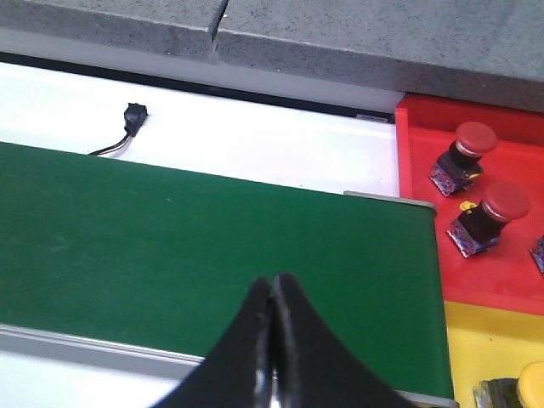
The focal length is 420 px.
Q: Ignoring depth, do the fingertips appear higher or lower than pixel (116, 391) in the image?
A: higher
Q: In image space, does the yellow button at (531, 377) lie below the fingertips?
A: yes
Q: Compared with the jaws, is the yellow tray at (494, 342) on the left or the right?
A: right
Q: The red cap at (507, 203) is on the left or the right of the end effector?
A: right
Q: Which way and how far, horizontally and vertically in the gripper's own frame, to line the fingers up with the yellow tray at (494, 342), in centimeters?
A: right: 18.4, down: 17.0
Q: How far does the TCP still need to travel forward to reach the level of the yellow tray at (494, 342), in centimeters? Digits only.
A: 19.2
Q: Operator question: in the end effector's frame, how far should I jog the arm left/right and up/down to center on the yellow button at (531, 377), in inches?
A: right: 6.4, down: 5.2
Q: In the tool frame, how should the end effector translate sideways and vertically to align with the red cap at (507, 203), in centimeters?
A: right: 19.1, down: 5.8
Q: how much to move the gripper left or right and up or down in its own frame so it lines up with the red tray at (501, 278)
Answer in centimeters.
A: right: 21.0, down: 13.8
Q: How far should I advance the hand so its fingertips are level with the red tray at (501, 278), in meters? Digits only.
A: 0.242
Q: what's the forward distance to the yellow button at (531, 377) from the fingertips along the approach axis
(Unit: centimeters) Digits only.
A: 11.2
